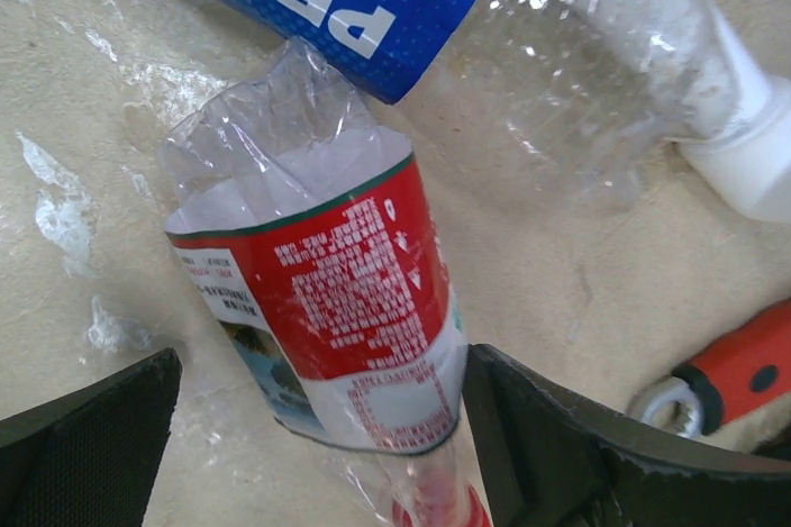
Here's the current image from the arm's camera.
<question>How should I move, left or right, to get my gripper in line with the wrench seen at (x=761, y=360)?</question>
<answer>right</answer>
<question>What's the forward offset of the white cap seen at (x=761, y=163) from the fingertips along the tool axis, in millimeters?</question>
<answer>46 mm</answer>
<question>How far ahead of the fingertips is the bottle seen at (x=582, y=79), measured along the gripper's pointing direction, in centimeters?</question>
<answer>7.0 cm</answer>
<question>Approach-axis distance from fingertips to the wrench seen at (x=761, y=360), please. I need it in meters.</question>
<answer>0.021 m</answer>
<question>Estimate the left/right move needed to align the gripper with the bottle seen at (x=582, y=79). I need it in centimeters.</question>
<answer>8.3 cm to the right</answer>
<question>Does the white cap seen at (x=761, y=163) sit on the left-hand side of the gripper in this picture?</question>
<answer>no</answer>
